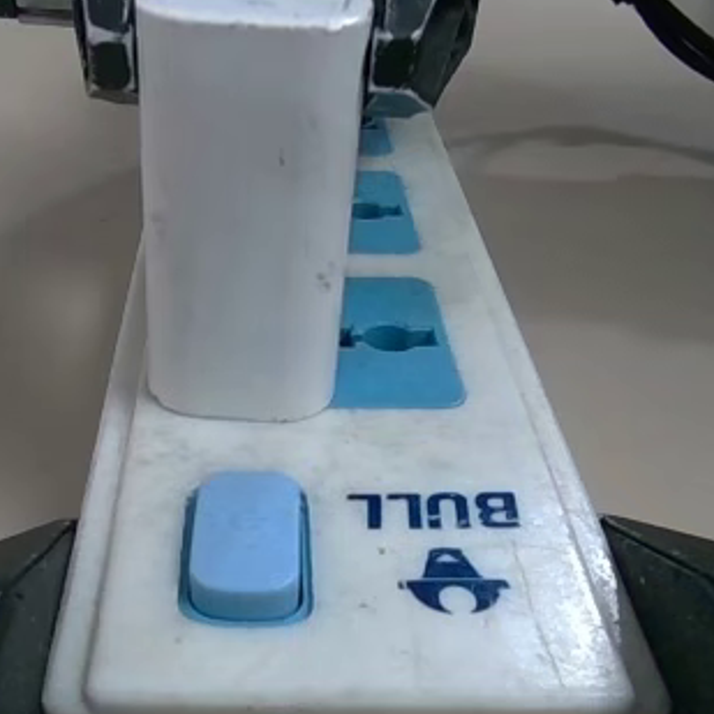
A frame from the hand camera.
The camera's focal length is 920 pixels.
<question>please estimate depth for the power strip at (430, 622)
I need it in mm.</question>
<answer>I'd say 86 mm.</answer>
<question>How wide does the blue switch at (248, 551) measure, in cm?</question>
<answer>1.2 cm wide.</answer>
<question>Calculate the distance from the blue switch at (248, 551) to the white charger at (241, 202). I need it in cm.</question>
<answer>approx 3.5 cm</answer>
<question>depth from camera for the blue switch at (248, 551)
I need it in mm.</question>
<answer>About 89 mm.</answer>
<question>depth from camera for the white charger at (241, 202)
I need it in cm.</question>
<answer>The white charger at (241, 202) sits about 9.2 cm away.</answer>
